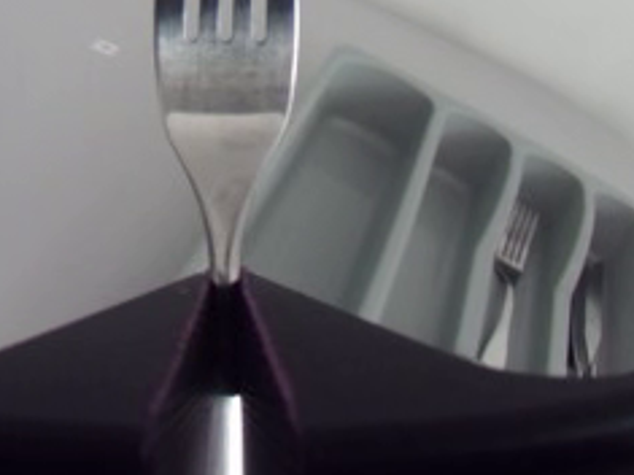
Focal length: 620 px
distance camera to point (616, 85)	63.6 centimetres
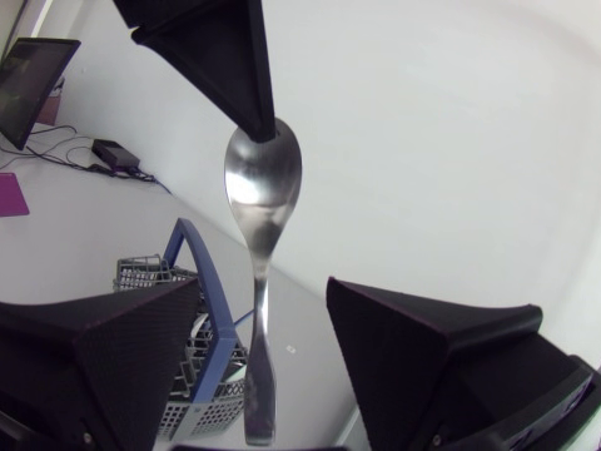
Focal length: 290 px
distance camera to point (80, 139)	100.5 centimetres
